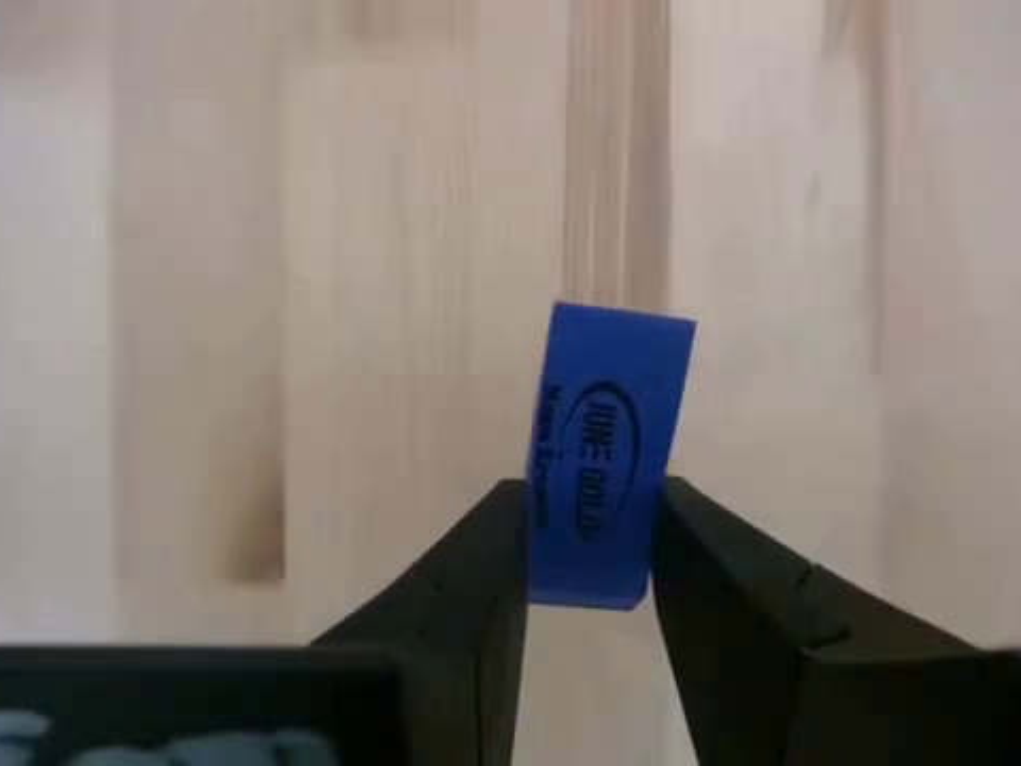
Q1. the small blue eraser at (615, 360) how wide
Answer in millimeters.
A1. 20 millimeters.

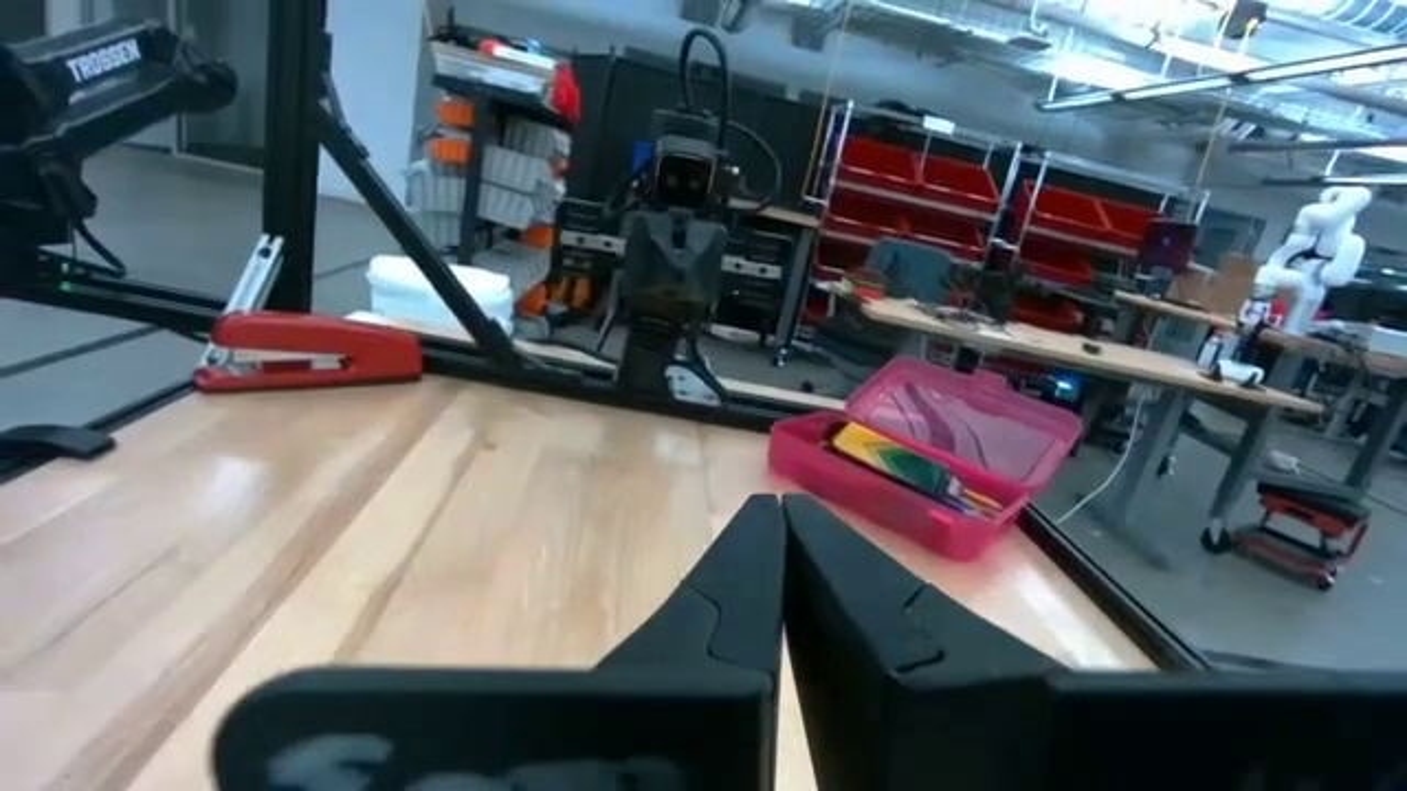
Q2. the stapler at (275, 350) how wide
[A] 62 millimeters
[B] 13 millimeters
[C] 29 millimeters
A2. [A]

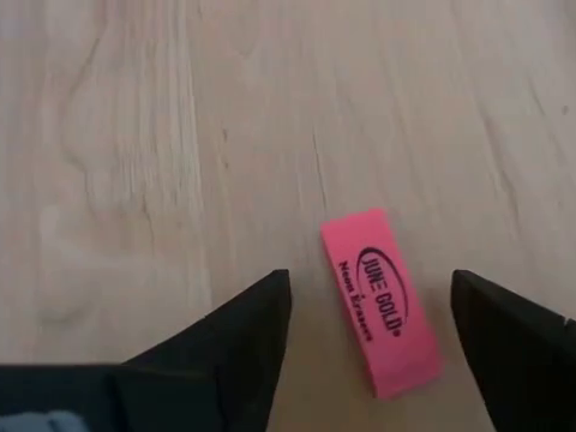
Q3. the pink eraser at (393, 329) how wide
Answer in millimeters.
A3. 19 millimeters.

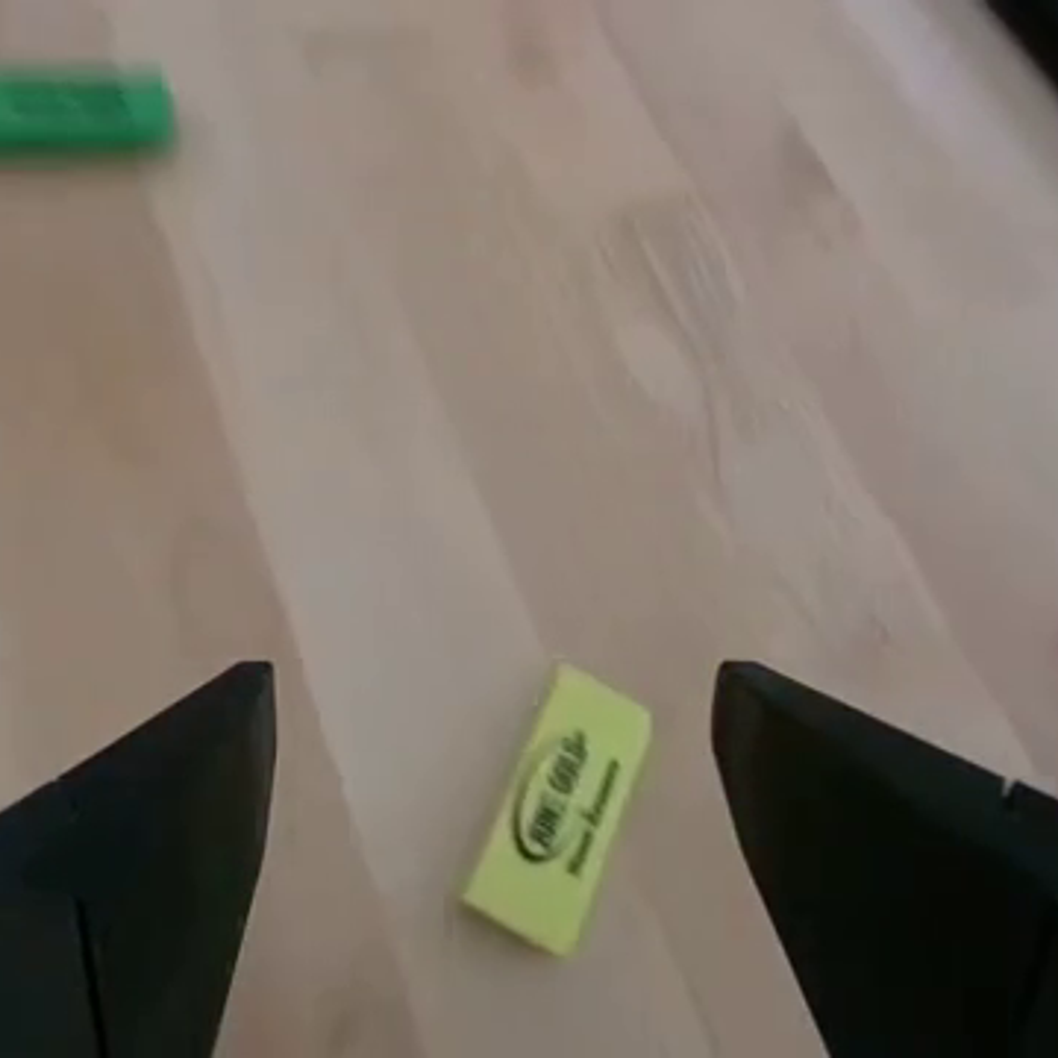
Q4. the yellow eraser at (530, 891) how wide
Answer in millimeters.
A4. 20 millimeters.

